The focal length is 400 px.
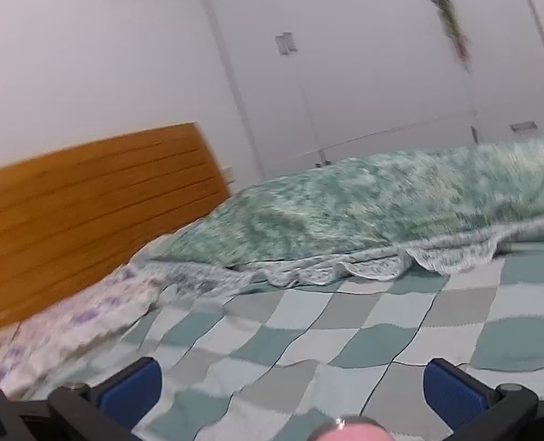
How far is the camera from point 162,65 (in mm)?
1920

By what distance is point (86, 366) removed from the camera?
74.2 centimetres

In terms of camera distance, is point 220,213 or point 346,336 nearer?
point 346,336

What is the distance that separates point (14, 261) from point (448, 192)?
4.152 feet

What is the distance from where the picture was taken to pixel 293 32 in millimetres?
2009

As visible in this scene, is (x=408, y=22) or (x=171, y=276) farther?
(x=408, y=22)

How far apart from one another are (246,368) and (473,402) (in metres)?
0.502

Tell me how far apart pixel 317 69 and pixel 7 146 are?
59.48 inches

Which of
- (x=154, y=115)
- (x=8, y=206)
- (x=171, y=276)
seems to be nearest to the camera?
(x=171, y=276)

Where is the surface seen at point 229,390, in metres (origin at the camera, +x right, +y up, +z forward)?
(-0.059, -0.225, 0.502)

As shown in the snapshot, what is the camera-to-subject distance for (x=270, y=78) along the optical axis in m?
2.172

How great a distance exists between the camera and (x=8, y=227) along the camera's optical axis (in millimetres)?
1133

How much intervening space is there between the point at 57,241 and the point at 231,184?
1.070 metres

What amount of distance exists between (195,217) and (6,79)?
1.045 metres

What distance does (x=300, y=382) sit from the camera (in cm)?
46.8

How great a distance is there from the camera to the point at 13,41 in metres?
1.288

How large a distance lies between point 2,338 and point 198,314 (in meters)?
0.526

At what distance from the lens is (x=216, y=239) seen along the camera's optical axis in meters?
1.138

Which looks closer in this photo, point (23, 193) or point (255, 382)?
point (255, 382)

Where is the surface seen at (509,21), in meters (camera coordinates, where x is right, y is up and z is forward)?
(1.020, 0.919, 1.398)

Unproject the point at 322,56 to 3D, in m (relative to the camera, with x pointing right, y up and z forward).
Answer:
(0.249, 0.861, 1.966)

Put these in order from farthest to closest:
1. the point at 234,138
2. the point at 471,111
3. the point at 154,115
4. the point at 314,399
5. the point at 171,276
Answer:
1. the point at 234,138
2. the point at 154,115
3. the point at 471,111
4. the point at 171,276
5. the point at 314,399

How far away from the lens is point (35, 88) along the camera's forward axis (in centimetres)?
136.6
